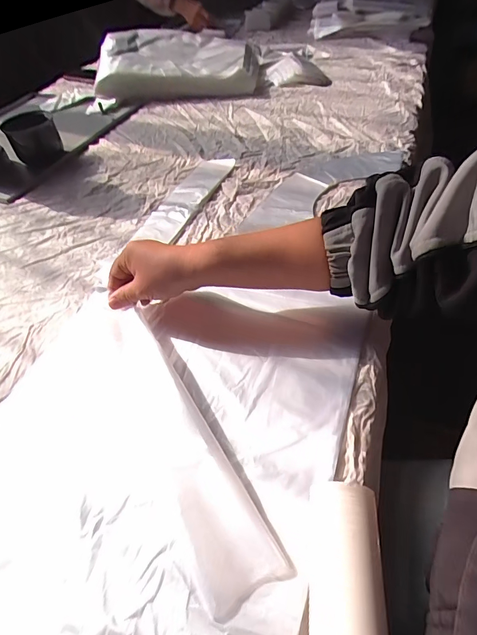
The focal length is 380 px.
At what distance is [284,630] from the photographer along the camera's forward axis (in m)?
0.239

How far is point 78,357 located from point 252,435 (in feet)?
0.661

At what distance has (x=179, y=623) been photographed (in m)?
0.245

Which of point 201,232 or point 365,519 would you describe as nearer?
point 365,519

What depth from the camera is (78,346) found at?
0.404 metres

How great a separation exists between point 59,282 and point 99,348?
140 millimetres

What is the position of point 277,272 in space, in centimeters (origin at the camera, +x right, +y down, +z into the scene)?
(3.6, -4.2, 35.3)

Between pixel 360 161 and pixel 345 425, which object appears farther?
pixel 360 161

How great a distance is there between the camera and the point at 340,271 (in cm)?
33.1

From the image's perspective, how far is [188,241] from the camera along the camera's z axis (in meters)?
0.523

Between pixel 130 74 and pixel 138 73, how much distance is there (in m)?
0.018

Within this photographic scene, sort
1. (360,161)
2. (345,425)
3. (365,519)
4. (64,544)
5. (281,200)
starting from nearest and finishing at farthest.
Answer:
(365,519) < (64,544) < (345,425) < (281,200) < (360,161)

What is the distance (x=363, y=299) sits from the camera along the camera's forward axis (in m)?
0.324

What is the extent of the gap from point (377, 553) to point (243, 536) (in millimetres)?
97

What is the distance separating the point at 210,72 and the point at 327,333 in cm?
76.8

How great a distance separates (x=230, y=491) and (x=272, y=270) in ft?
0.627

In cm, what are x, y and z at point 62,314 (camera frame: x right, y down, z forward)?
(-20.5, -0.3, 44.2)

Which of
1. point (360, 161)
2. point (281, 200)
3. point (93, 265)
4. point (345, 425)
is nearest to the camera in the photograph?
point (345, 425)

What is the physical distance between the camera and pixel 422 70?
3.060 ft

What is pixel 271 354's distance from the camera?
1.256 feet

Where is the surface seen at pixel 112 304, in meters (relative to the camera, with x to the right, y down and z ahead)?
(-0.135, -0.014, 0.406)

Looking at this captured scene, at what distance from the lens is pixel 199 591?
0.837ft
